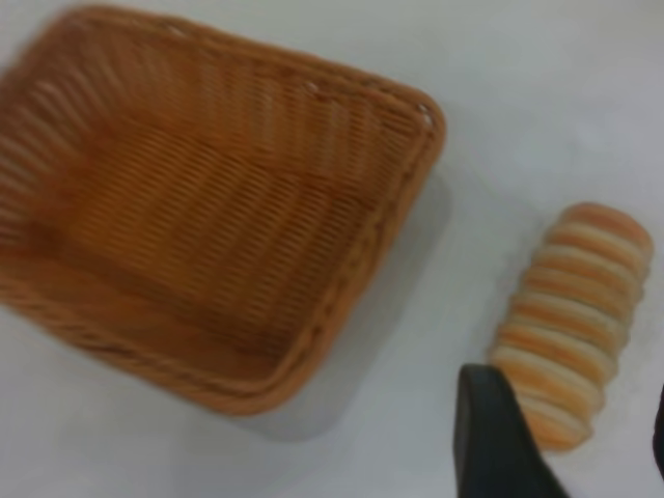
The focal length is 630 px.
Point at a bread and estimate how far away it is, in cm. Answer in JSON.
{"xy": [577, 355], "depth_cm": 33.4}
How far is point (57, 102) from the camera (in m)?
0.45
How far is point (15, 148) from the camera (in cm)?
43.8
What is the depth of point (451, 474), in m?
0.35
